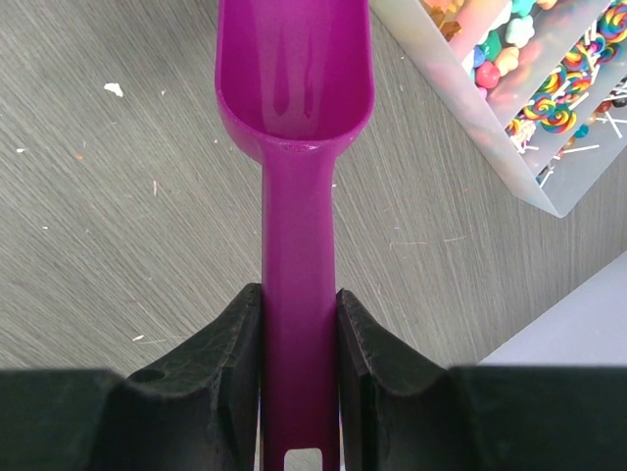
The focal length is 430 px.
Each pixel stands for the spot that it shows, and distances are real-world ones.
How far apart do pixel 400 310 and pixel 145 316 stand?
259 mm

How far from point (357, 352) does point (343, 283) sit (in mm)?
316

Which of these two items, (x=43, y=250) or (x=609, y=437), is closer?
(x=609, y=437)

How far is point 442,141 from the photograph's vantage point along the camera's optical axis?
0.37m

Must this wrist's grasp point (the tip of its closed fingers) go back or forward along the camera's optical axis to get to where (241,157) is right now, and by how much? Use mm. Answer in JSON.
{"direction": "forward", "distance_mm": 148}

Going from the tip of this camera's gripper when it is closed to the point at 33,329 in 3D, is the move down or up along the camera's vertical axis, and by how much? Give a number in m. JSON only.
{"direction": "down", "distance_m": 0.045}

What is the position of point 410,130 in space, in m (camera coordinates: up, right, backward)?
(0.087, 0.081, -0.352)

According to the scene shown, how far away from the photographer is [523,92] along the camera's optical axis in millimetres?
325

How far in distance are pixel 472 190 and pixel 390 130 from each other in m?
0.13

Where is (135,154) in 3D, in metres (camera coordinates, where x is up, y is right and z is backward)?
(0.051, -0.112, -0.265)

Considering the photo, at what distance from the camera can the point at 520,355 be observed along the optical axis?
589mm

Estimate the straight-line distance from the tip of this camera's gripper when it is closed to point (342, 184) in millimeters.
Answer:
209

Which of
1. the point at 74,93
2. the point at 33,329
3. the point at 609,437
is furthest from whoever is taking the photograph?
the point at 33,329

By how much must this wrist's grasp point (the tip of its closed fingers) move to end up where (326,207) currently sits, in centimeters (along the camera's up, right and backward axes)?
(2.9, 0.9, 1.6)

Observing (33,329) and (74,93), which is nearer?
(74,93)

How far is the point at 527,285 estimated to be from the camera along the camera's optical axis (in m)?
0.55

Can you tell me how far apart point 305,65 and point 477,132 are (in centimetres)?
23.8

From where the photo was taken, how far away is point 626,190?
1.796 feet

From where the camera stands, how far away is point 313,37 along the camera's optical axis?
0.17 m

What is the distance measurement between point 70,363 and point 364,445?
0.32 meters

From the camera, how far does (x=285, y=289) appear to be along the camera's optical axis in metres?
0.12

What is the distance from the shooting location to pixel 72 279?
0.930ft

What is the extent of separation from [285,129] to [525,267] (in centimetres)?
46.3

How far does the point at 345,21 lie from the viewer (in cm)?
16.6

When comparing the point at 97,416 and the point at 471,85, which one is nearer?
the point at 97,416

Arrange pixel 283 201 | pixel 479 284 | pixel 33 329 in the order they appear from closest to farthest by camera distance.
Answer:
pixel 283 201 < pixel 33 329 < pixel 479 284

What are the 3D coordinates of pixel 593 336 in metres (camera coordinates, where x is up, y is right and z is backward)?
(-0.137, 0.381, -0.575)
